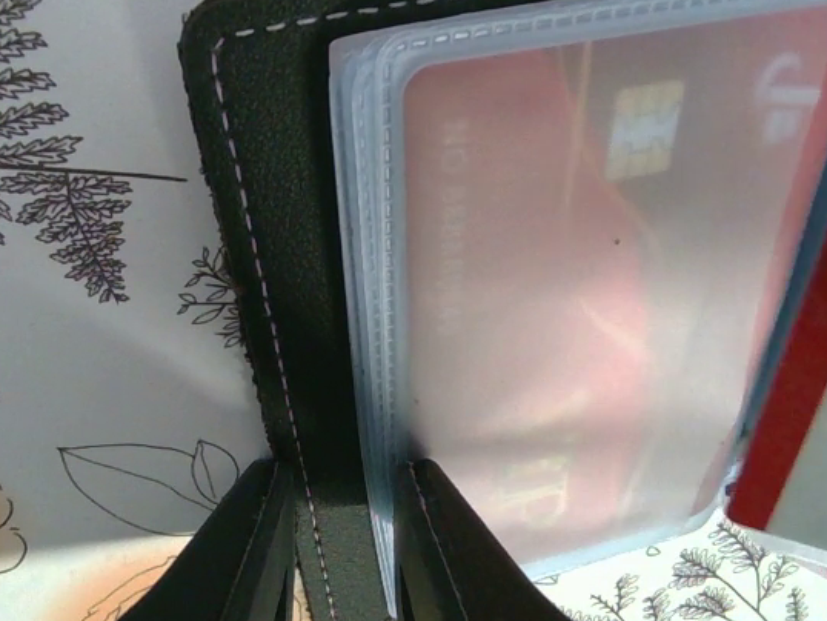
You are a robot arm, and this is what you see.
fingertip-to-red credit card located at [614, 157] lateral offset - right by 3.0 cm
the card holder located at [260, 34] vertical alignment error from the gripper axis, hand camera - up by 6.3 cm
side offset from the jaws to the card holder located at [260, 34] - left by 0.9 cm
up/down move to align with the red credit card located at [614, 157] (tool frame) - up by 4.9 cm
